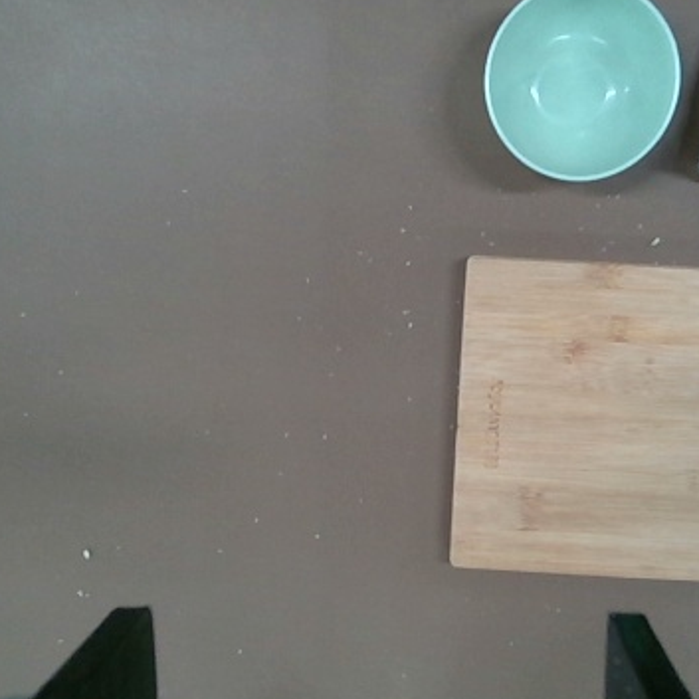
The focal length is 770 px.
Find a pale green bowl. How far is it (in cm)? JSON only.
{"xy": [585, 56], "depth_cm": 49.9}
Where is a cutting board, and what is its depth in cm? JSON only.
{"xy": [620, 393], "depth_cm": 55.2}
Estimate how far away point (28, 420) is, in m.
0.588
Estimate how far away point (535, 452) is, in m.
0.565
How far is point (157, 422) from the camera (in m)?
0.584
